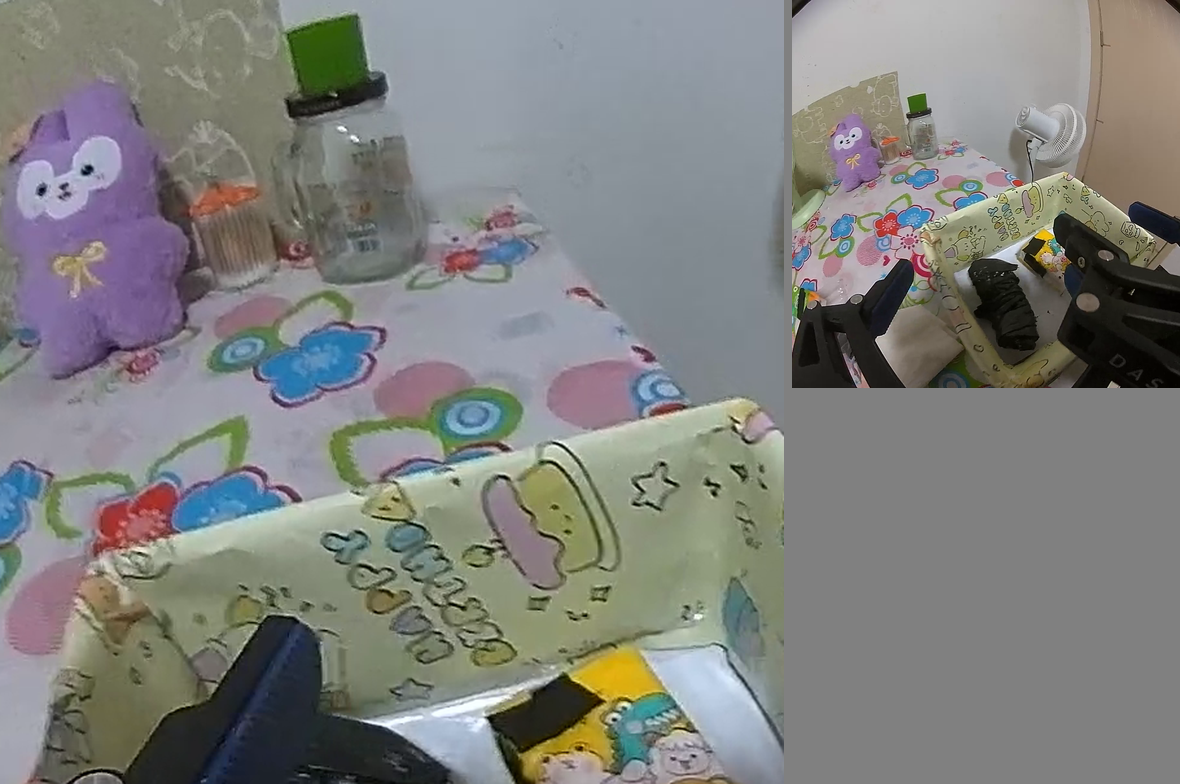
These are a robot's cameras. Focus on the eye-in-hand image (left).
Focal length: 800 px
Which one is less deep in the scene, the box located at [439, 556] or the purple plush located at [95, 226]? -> The box.
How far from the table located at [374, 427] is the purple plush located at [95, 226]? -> 11.2 in.
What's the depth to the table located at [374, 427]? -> 16.2 in.
